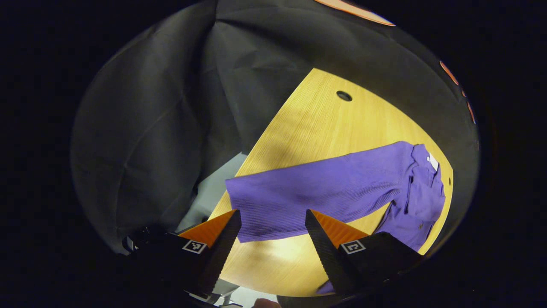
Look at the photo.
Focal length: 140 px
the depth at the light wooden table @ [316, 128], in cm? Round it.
29 cm

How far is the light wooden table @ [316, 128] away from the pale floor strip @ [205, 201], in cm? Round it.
97 cm

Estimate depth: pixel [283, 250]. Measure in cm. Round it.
19 cm

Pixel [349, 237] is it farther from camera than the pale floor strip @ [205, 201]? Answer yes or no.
no

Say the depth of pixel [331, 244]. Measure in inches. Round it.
3 in

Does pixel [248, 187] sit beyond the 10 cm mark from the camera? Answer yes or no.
yes

